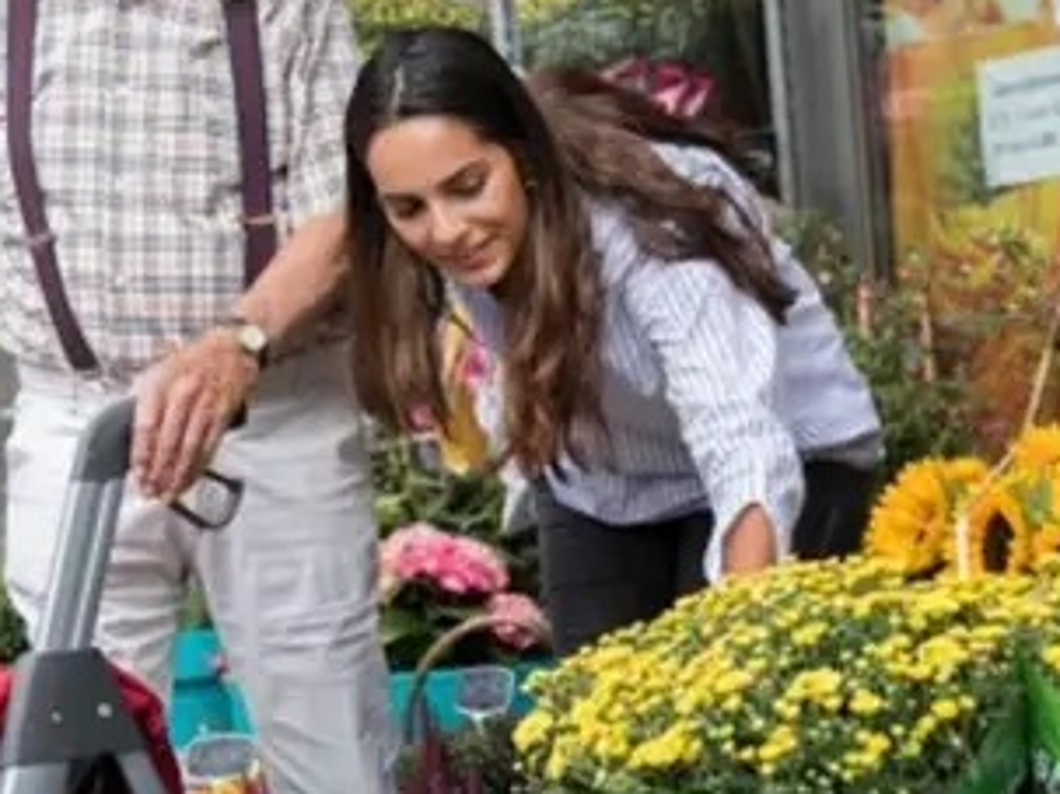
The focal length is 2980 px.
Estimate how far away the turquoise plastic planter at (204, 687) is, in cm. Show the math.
Opposite edges: (185, 626), (214, 734)
True size ~ 20.1 cm
Size in the image = sqrt((214 - 185)**2 + (734 - 626)**2) = 112 px
Depth = focal length * true size / size in the image = 2980 * 20.1 / 112 = 534.8 cm
